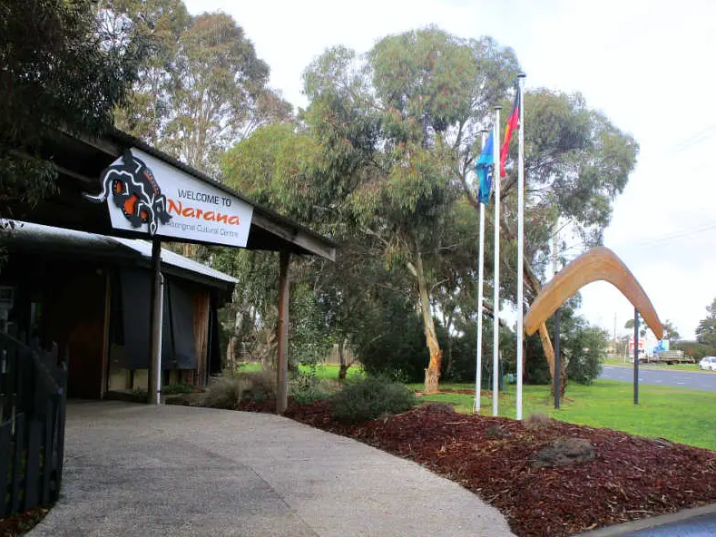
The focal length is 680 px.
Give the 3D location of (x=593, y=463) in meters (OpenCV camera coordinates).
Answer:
(2.43, 2.01, 7.02)

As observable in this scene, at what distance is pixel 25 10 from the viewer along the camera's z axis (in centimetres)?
610

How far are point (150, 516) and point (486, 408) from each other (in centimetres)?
1341

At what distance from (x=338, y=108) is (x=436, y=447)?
15.5m

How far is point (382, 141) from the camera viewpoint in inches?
875

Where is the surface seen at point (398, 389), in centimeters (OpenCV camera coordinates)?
(64, 190, 1070)

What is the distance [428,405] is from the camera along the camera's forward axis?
35.7 feet

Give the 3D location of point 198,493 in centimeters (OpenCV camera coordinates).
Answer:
(-147, 206, 626)

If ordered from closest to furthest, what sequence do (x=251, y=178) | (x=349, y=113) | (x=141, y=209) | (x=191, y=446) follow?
(x=191, y=446)
(x=141, y=209)
(x=349, y=113)
(x=251, y=178)

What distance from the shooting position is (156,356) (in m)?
12.1

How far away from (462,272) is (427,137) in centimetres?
704

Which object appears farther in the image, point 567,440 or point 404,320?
point 404,320

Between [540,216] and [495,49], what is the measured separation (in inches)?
237

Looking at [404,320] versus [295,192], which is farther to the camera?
[404,320]

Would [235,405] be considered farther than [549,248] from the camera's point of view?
No

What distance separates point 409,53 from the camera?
22.0 meters

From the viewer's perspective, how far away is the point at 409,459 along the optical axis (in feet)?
27.4

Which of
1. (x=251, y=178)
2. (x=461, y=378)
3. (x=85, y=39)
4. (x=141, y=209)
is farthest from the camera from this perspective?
(x=461, y=378)

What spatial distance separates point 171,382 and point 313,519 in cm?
1282

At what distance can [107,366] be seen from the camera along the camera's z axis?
47.0 ft

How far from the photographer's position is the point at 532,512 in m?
5.95

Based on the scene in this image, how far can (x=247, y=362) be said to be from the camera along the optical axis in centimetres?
3122

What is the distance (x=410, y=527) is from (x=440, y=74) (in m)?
18.5
